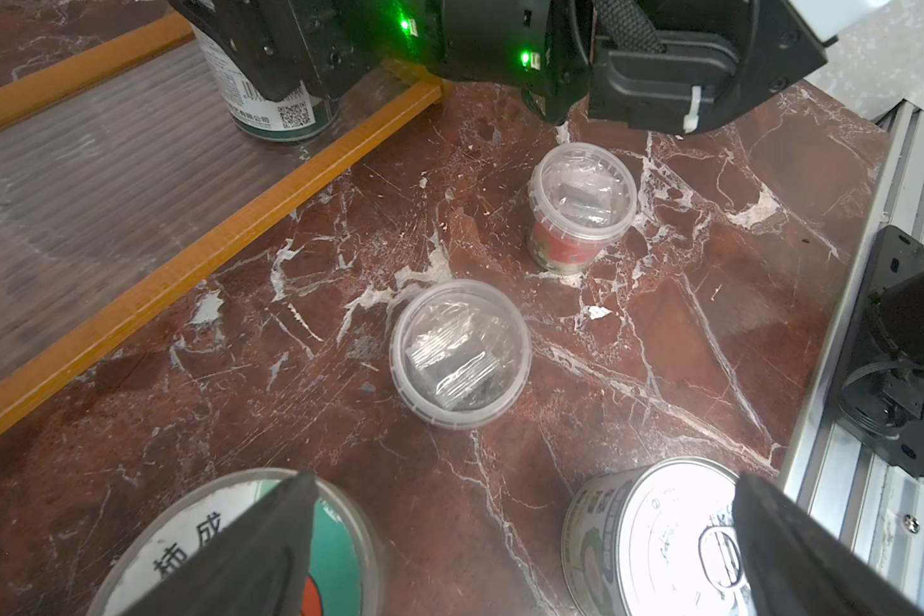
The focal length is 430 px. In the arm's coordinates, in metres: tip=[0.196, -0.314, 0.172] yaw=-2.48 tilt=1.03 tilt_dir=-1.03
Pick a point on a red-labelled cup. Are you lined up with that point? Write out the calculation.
Red-labelled cup: at (584, 191)
Going straight down, the gripper lands at: (462, 519)
Offset right in the image ≈ 0.061 m
Offset up in the image ≈ 0.170 m
Image right, in the arm's axes = (cos(yaw), sin(yaw)) = (cos(-2.48), sin(-2.48)) = (-0.789, -0.614)
Image up, in the arm's axes = (-sin(yaw), cos(yaw)) = (0.614, -0.789)
Move = offset right × image right + offset up × image up = 0.061 × (-0.789, -0.614) + 0.170 × (0.614, -0.789) = (0.056, -0.172) m
Goal = tip + move = (0.196, -0.314) + (0.056, -0.172) = (0.252, -0.486) m
Length of the move = √(0.056² + (-0.172)²) = 0.181 m
Lined up (within 0.02 m)? 0.181 ≥ 0.02, so no
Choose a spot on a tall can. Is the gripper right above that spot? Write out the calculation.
Tall can: at (291, 119)
Going straight down, the gripper lands at: (462, 519)
Offset right in the image ≈ -0.134 m
Offset up in the image ≈ 0.221 m
Image right, in the arm's axes = (cos(yaw), sin(yaw)) = (cos(-2.48), sin(-2.48)) = (-0.789, -0.614)
Image up, in the arm's axes = (-sin(yaw), cos(yaw)) = (0.614, -0.789)
Move = offset right × image right + offset up × image up = -0.134 × (-0.789, -0.614) + 0.221 × (0.614, -0.789) = (0.241, -0.092) m
Goal = tip + move = (0.196, -0.314) + (0.241, -0.092) = (0.437, -0.406) m
Length of the move = √(0.241² + (-0.092)²) = 0.258 m
Lined up (within 0.02 m)? 0.258 ≥ 0.02, so no
